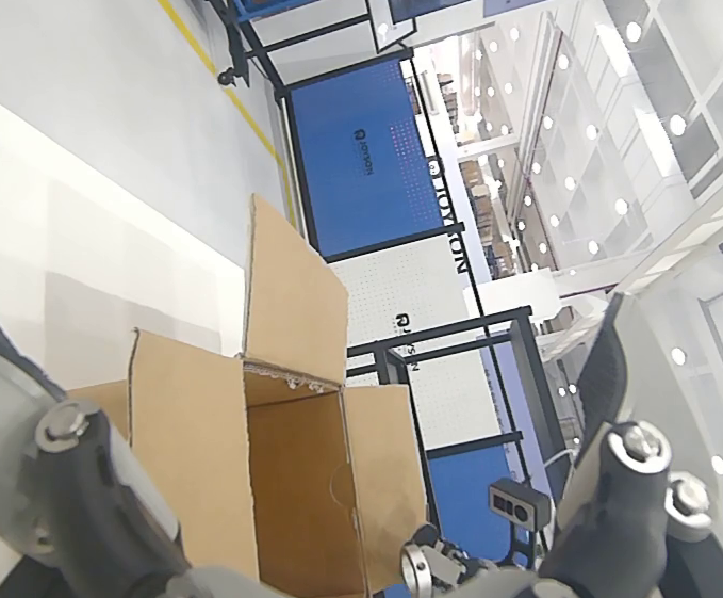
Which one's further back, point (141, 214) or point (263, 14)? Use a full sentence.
Measured from the camera, the farther of point (141, 214) and point (263, 14) is point (263, 14).

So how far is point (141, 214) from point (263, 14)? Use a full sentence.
In the real scene, point (141, 214) and point (263, 14) are separated by 3.04 m, point to point.

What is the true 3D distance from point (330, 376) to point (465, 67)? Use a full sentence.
The distance separating point (330, 376) and point (465, 67) is roughly 5.56 m.

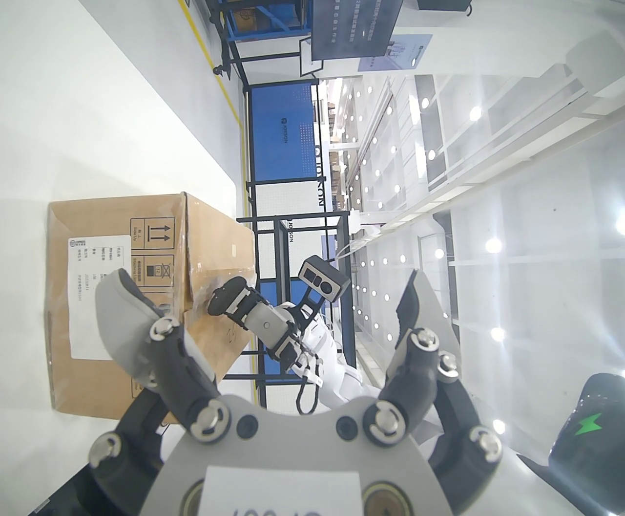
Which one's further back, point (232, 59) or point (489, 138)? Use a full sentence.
Measured from the camera, the farther of point (232, 59) and point (489, 138) is point (489, 138).

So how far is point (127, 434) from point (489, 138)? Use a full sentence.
In the real scene, point (127, 434) and point (489, 138) are separated by 5.58 m, point to point.

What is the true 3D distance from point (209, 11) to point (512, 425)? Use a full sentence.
The distance separating point (209, 11) and point (512, 425) is roughly 6.87 m.

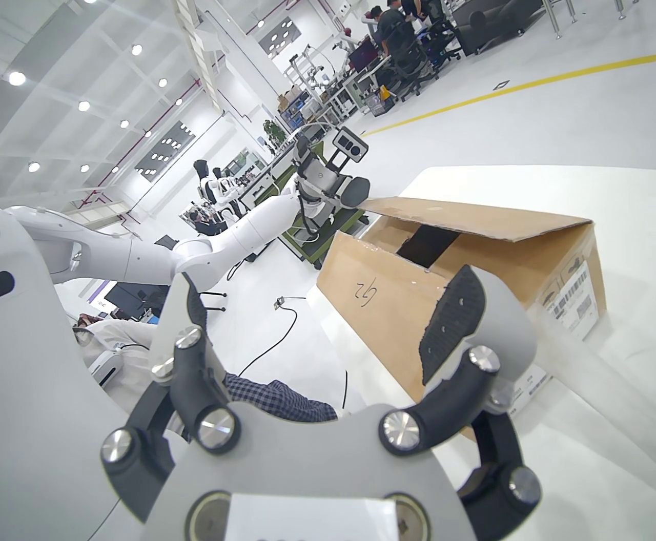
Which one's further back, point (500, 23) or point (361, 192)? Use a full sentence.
Measured from the camera, the farther of point (500, 23) and point (361, 192) is point (500, 23).

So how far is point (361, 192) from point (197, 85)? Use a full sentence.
In the real scene, point (361, 192) and point (197, 85) are separated by 7.39 m, point to point.

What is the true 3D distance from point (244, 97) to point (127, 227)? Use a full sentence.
The distance separating point (244, 97) and point (127, 227) is roughly 4.18 m.

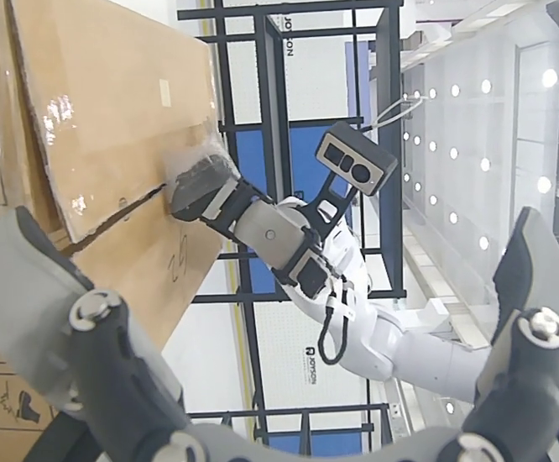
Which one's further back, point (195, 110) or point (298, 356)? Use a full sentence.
Measured from the camera, the farther of point (195, 110) and point (298, 356) is point (298, 356).

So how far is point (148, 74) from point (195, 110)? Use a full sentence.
In the real scene, point (148, 74) and point (195, 110) are separated by 0.11 m, point to point.

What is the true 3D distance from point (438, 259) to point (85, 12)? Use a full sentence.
The distance separating point (438, 259) and point (85, 12) is roughly 6.90 m.

